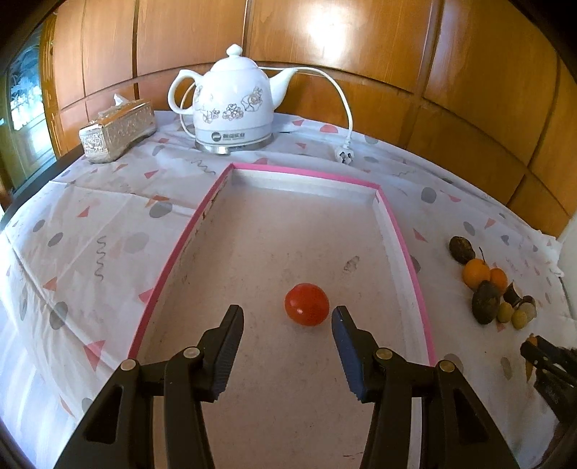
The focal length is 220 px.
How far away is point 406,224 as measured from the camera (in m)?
0.258

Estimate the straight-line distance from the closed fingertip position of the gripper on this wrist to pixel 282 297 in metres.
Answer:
0.038

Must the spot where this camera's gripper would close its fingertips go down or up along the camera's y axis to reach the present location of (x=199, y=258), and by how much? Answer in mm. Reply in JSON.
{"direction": "up", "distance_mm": 29}

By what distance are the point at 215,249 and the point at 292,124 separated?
13.79 inches

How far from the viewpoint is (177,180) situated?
0.274 m

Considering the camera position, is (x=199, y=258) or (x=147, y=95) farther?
(x=147, y=95)

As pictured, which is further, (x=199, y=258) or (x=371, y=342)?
(x=199, y=258)

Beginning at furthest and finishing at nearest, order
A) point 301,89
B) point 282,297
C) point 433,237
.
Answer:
1. point 301,89
2. point 433,237
3. point 282,297

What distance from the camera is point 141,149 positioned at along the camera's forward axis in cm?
35.7

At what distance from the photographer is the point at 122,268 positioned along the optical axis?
170 millimetres

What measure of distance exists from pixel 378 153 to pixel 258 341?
0.429 metres

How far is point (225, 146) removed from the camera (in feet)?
1.107

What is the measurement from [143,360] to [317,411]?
0.377ft

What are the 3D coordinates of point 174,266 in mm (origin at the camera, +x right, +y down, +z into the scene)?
(-84, 12, 151)

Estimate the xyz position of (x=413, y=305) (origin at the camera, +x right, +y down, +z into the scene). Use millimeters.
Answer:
(99, 42, 149)

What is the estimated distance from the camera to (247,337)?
14.3 cm

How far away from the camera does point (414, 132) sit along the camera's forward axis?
0.380m

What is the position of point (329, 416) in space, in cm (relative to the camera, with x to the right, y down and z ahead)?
(2.8, 10.6, 11.0)

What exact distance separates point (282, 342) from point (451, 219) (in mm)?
340

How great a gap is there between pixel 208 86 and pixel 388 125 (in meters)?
0.370

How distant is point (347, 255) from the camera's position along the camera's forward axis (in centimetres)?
20.4

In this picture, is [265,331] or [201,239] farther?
[201,239]

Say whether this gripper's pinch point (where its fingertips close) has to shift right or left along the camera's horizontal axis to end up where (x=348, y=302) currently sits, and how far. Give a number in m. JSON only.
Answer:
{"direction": "right", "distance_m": 0.050}

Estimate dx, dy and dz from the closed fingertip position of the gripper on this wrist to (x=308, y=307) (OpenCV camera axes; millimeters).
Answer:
(14, 2, 10)

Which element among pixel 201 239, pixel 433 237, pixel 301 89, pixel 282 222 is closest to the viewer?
pixel 201 239

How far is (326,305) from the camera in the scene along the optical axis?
0.146m

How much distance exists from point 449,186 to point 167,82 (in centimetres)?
76.3
